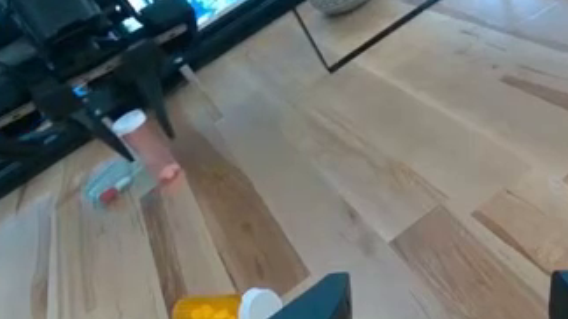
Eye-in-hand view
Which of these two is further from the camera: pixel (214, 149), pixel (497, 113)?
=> Pixel (214, 149)
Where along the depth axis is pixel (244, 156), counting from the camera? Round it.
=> ~48 centimeters
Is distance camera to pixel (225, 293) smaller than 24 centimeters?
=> No
